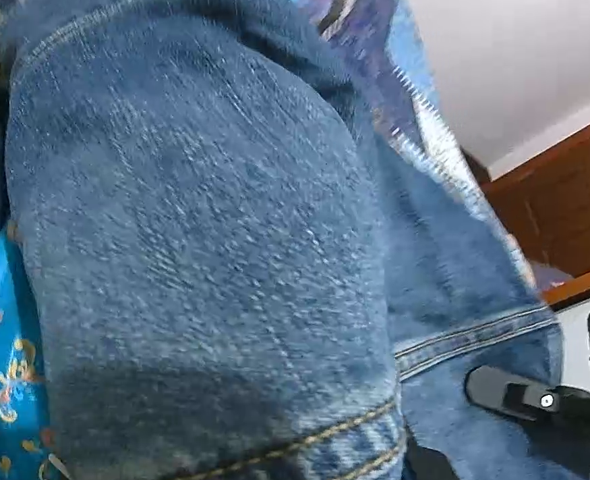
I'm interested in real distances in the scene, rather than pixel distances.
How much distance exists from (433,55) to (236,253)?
175.9 centimetres

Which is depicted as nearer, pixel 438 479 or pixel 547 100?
pixel 438 479

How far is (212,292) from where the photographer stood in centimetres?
6.9

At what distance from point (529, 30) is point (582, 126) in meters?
0.653

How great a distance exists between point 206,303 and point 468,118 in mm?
2116

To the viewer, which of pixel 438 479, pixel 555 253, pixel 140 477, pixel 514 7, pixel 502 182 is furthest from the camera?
pixel 502 182

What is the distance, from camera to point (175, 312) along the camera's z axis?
0.068 m

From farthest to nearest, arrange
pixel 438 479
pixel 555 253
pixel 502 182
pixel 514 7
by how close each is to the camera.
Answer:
pixel 502 182 → pixel 555 253 → pixel 514 7 → pixel 438 479

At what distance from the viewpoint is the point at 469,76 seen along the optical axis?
164.5 cm

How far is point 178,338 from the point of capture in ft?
0.217

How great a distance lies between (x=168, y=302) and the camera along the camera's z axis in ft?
0.226

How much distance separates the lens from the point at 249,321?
0.222 ft

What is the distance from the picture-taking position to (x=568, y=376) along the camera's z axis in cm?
105.6

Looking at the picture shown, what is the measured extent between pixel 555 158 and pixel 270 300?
2.222 meters

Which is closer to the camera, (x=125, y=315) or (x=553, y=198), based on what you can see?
(x=125, y=315)

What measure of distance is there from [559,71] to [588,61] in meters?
0.179

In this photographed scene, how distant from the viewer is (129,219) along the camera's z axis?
0.075m

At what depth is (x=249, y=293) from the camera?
0.069 metres

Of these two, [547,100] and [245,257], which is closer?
[245,257]

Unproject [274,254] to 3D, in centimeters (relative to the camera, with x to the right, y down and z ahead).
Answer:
(-0.4, 0.3, 7.2)

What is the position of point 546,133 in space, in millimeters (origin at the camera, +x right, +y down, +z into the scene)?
(1327, -624, 1886)

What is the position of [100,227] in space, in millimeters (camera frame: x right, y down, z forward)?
(-38, -4, 76)

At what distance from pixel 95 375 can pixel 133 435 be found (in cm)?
1.4
